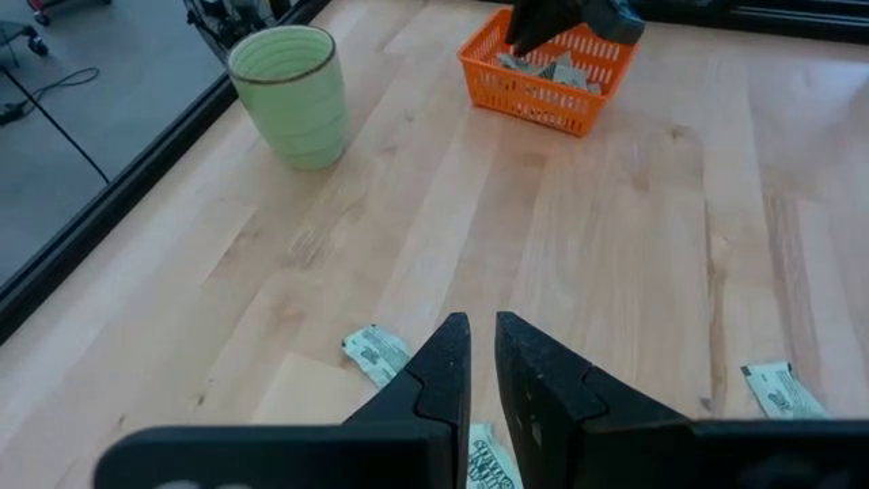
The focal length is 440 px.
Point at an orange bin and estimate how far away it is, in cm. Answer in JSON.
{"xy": [541, 101], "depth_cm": 41.0}
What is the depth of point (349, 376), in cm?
29.5
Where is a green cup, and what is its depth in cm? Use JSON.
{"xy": [293, 116], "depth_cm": 35.1}
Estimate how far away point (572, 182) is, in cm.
39.3
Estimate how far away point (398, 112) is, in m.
0.463
